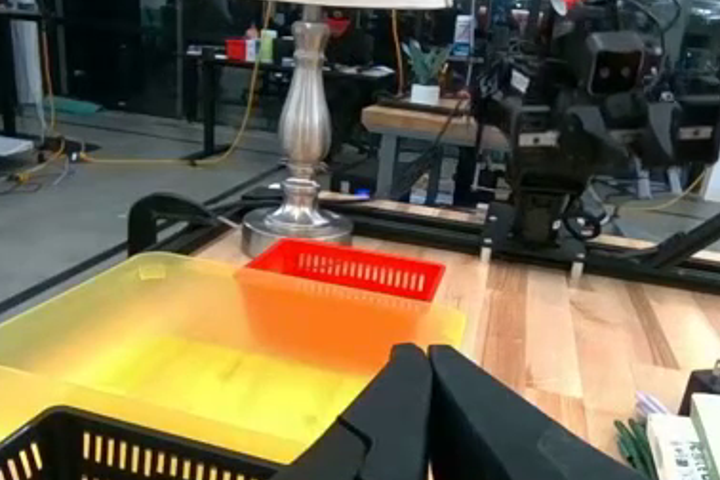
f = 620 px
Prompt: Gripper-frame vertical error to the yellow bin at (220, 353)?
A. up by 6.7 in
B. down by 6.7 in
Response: B

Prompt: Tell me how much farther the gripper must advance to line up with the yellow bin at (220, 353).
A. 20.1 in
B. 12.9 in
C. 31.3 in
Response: B

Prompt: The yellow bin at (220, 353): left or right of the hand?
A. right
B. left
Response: B

